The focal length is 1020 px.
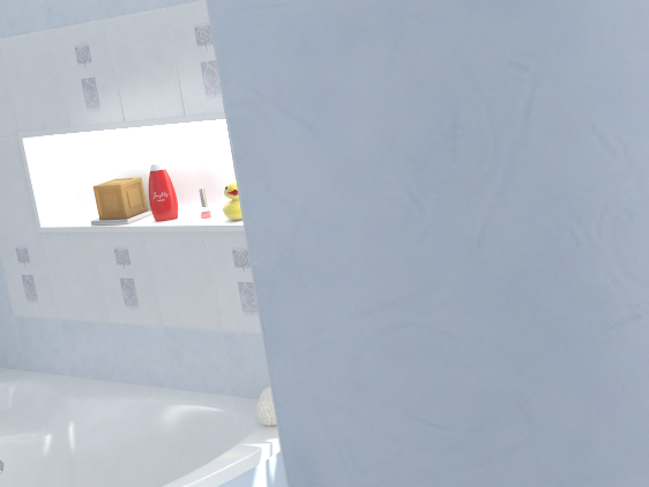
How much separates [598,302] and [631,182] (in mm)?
44

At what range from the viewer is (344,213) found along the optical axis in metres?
0.41

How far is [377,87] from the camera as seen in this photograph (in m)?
0.38

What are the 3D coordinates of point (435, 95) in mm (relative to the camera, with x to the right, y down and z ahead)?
(40, -53, 370)

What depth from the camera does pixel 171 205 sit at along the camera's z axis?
327cm

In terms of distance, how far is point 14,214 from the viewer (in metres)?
3.60

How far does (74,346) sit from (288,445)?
3.28 m

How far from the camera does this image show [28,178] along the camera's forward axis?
3497 mm

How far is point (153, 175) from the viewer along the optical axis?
3258 millimetres

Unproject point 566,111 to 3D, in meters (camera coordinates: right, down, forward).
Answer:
(0.08, -0.04, 0.35)

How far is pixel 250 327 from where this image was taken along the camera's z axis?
10.2 ft

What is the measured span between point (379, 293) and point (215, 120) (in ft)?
9.43

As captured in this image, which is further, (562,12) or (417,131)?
(417,131)

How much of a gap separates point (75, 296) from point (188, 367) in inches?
20.7

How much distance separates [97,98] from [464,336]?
2.97 metres

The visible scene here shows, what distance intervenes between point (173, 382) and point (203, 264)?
47cm

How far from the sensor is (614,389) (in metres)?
0.36

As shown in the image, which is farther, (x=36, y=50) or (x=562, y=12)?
(x=36, y=50)

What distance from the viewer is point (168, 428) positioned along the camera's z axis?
10.8 feet

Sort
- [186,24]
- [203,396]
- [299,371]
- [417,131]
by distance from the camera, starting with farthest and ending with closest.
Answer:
[203,396] > [186,24] > [299,371] > [417,131]

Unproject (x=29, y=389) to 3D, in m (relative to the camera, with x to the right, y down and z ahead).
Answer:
(-1.07, 0.53, 3.67)

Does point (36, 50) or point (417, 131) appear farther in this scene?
point (36, 50)

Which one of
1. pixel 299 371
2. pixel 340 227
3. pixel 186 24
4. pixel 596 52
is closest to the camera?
pixel 596 52
